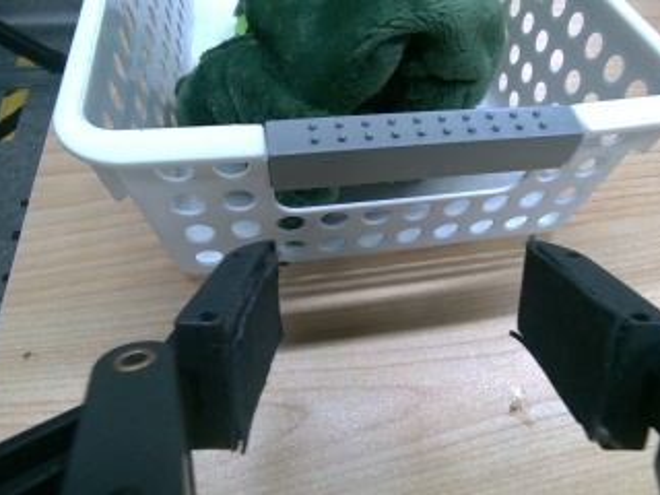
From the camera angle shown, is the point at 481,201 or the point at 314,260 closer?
the point at 481,201

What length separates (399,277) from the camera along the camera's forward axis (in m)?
0.172

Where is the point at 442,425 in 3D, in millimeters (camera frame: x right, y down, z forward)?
(36, 57, 141)

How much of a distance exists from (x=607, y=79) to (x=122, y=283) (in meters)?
0.190

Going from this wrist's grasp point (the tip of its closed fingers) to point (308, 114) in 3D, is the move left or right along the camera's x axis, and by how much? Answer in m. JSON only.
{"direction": "left", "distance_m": 0.021}

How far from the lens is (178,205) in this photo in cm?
12.9

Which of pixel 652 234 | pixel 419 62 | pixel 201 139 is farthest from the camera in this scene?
pixel 652 234

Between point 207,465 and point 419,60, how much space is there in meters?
0.139

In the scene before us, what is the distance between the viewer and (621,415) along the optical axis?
0.230 ft

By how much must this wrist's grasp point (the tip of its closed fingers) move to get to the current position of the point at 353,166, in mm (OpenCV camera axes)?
(-10, -27, -5)

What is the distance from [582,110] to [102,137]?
0.389 ft

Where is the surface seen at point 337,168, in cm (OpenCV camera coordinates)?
(0.2, -1.9, 10.8)

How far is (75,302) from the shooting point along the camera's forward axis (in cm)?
16.4

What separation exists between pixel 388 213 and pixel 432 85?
0.045 metres

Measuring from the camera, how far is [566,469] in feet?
0.438

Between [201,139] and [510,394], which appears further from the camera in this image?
[510,394]

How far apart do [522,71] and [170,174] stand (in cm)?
16.5

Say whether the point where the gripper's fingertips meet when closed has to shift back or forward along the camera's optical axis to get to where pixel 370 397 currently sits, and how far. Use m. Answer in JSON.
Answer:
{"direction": "forward", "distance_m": 0.033}

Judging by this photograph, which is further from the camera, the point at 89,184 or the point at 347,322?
the point at 89,184

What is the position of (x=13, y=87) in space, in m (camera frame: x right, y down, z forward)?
(-0.771, -0.391, 1.127)

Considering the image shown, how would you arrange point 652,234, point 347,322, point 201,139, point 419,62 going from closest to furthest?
point 201,139
point 419,62
point 347,322
point 652,234

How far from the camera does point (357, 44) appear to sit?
0.380 ft

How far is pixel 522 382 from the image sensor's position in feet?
0.488

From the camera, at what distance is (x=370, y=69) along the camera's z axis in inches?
4.73

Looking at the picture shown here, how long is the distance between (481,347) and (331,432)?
0.197 ft

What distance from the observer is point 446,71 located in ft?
0.454

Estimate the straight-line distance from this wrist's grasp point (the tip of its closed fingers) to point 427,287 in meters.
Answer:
0.061
